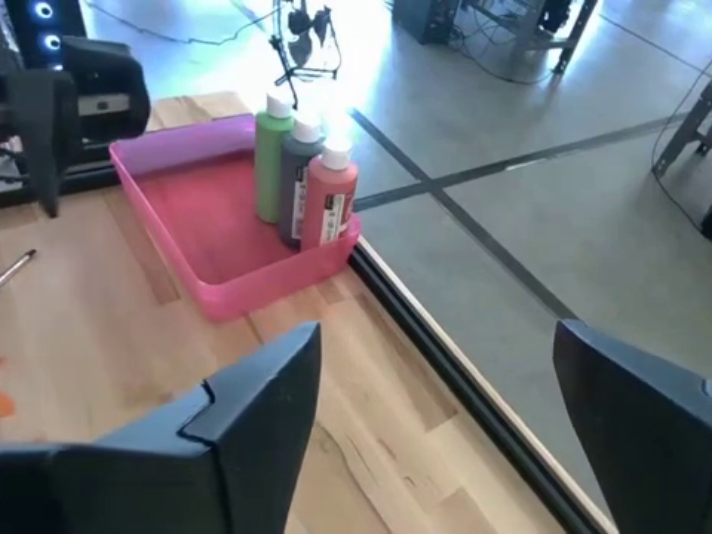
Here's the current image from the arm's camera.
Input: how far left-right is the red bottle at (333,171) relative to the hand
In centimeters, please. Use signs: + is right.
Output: -8
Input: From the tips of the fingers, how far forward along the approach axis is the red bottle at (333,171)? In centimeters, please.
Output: 37
